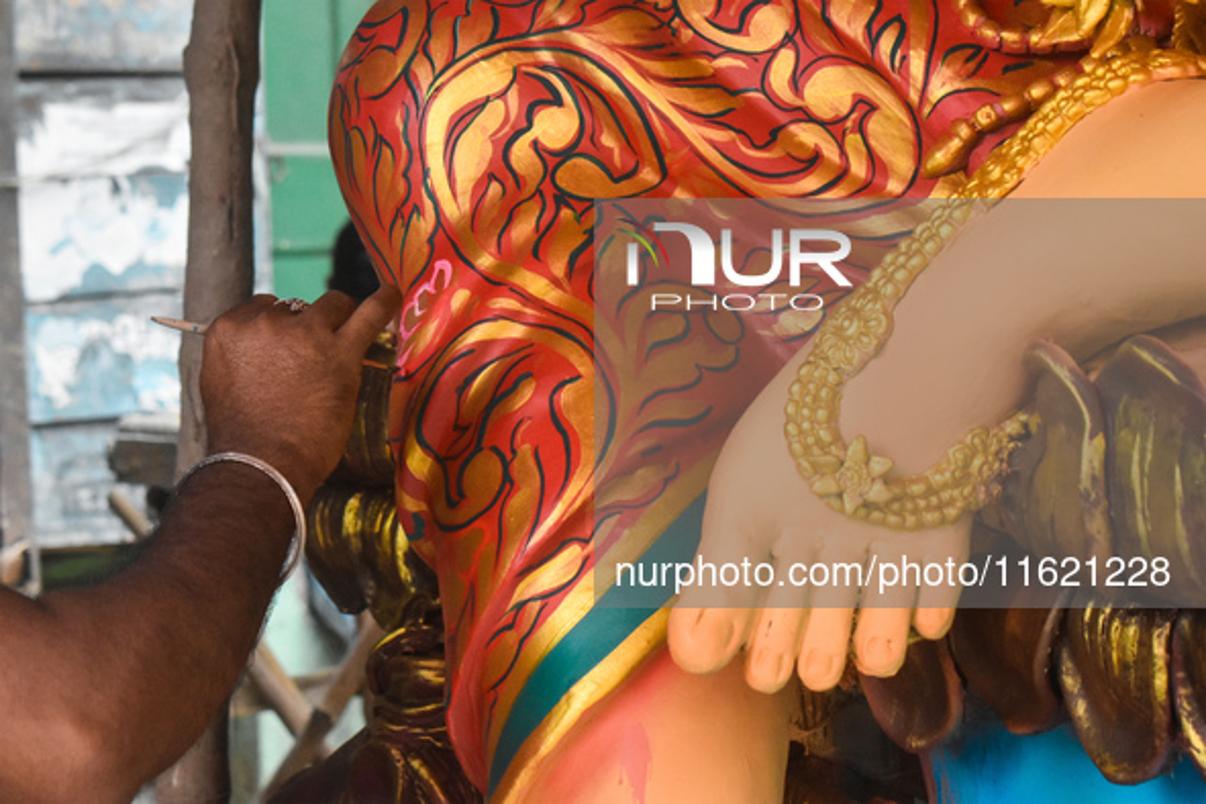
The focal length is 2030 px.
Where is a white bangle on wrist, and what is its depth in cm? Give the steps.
Pixel: (282, 486)
Opposite edges: (223, 454), (305, 549)
Apparent span = √((305 - 223)² + (549 - 454)²) = 125 px
True span ≈ 6.2 cm
Distance from the camera = focal length · true span / apparent span = 2030 · 6.2 / 125 = 100.7 cm
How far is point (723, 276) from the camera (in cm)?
102.2
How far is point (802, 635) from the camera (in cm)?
84.8
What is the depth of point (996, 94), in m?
0.97
